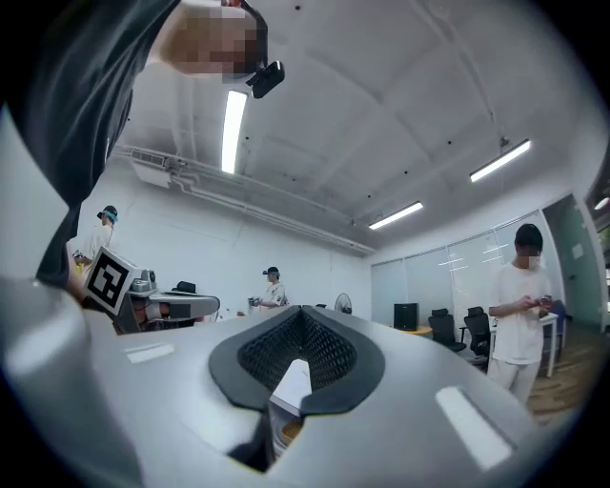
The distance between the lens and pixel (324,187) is 354 cm.
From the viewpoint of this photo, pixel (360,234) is 475 cm away.
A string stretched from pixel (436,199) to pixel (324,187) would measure 300 cm.
